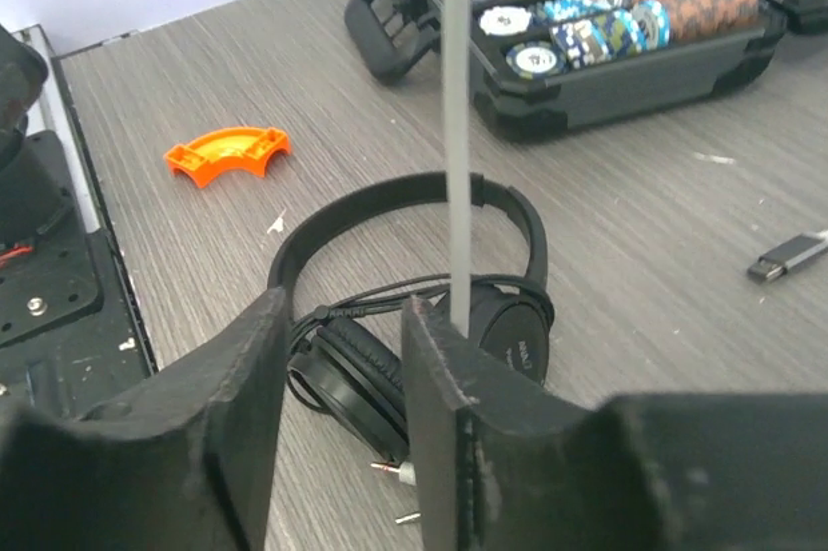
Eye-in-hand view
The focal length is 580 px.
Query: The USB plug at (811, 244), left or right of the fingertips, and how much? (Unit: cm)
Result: Right by 25.6 cm.
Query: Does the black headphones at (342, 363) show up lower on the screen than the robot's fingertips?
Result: Yes.
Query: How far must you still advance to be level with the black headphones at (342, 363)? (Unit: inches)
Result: 1.2 in.
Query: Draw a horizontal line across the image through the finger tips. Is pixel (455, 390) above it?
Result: No.
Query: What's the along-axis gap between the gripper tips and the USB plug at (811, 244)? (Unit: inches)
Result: 4.6 in.
